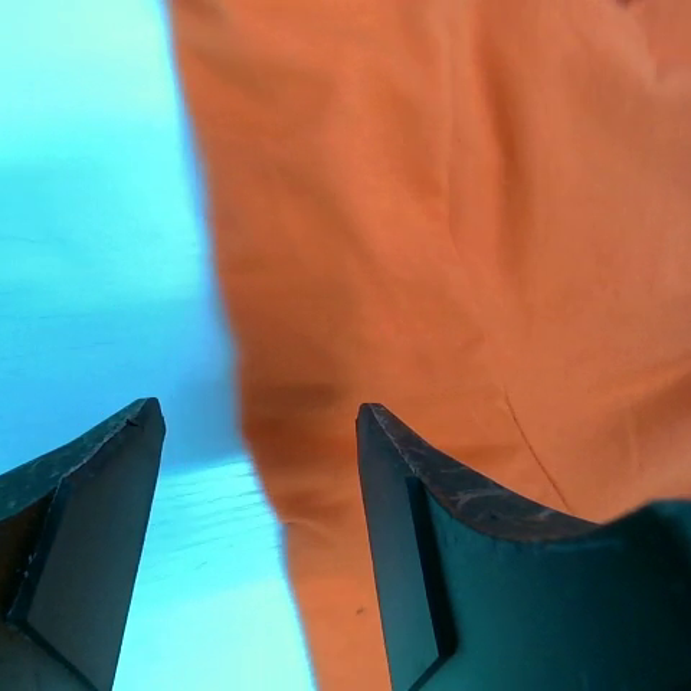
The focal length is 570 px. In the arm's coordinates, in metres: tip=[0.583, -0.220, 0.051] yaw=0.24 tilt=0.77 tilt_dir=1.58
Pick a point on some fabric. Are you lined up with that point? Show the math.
Fabric: at (478, 202)
Spot straight below the gripper: (244, 396)
Error right in the image ≈ 0.072 m
Error up in the image ≈ 0.059 m
Image right, in the arm's axes = (cos(yaw), sin(yaw)) = (cos(0.24), sin(0.24)) = (0.971, 0.238)
Image up, in the arm's axes = (-sin(yaw), cos(yaw)) = (-0.238, 0.971)
Move = error right * image right + error up * image up = 0.072 * (0.971, 0.238) + 0.059 * (-0.238, 0.971) = (0.056, 0.074) m
Target = tip + move = (0.583, -0.220) + (0.056, 0.074) = (0.639, -0.146) m
Length of the move = sqrt(0.056^2 + 0.074^2) = 0.093 m
Lined up (within 0.02 m)? 0.093 >= 0.02, so no
